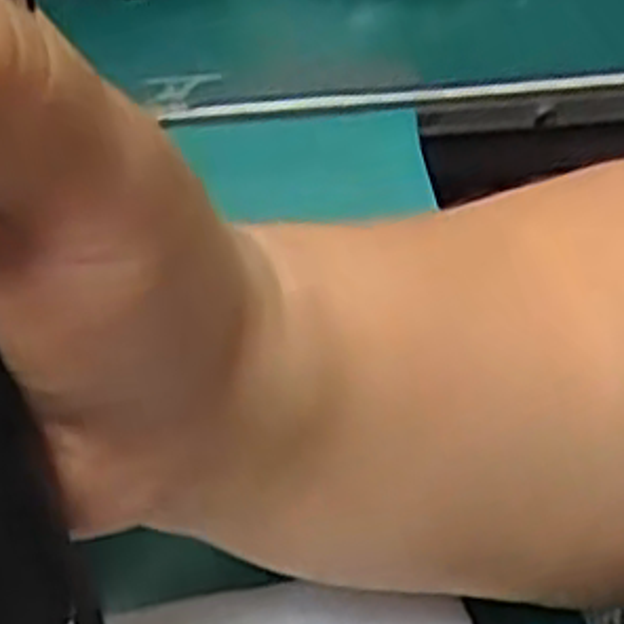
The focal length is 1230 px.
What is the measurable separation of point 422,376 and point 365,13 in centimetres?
26.8

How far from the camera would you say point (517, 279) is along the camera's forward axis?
273 millimetres

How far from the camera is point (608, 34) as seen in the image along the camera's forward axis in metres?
0.48

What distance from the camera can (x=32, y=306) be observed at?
17.5 centimetres

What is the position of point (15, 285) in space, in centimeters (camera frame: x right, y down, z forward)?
(-4.2, -0.4, 17.3)

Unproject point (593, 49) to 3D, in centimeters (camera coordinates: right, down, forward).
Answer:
(10.5, -9.7, 47.1)

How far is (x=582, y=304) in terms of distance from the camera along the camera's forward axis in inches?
10.92

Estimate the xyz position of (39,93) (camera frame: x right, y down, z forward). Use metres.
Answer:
(-0.033, -0.026, 0.150)

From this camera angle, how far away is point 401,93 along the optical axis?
44.5cm

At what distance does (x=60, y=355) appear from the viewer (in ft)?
0.60

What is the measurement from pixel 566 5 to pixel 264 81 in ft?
0.41

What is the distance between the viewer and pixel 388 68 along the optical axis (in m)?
0.46

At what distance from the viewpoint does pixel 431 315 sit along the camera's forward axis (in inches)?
9.60

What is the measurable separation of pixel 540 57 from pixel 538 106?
0.062 feet

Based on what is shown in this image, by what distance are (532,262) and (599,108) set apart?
207mm

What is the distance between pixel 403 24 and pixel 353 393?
27.7 centimetres

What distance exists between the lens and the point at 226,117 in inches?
16.97
